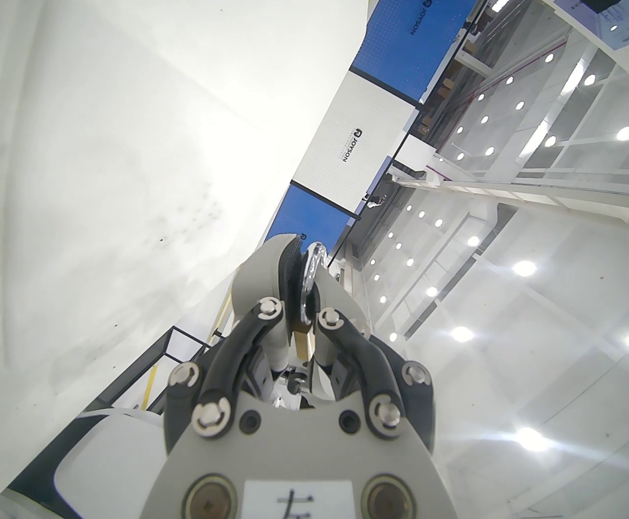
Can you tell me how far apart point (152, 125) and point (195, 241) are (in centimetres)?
16.2

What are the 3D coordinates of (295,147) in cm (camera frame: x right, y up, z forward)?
(-2.3, 22.4, 46.4)

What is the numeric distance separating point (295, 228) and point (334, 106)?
62.86 inches

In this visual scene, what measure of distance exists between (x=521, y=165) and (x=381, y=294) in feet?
19.920

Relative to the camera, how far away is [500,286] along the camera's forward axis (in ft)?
21.653

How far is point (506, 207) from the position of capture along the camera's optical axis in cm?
723.5

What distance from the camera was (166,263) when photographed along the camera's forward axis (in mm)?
244

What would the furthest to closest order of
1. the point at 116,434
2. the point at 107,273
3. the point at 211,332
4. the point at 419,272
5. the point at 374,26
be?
the point at 419,272
the point at 211,332
the point at 374,26
the point at 116,434
the point at 107,273

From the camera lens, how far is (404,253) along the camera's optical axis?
30.947 ft

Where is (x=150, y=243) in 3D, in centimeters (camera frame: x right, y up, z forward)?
(-13.4, 1.4, 19.8)

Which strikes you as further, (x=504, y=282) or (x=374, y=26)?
(x=504, y=282)

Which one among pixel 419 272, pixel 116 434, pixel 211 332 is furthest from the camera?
pixel 419 272

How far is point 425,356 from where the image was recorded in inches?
291.03

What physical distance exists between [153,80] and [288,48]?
169 millimetres

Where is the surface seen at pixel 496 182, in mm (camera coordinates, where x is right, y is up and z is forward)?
(5928, 2426, 7059)

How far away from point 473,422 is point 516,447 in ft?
3.332

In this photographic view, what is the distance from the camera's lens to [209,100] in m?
0.168

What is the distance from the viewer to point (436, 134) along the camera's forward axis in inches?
370.29

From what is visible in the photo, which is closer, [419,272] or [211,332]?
[211,332]

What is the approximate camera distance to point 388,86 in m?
2.541

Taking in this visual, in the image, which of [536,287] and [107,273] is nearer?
[107,273]

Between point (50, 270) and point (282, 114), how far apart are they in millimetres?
297

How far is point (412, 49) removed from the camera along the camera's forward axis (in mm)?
2349
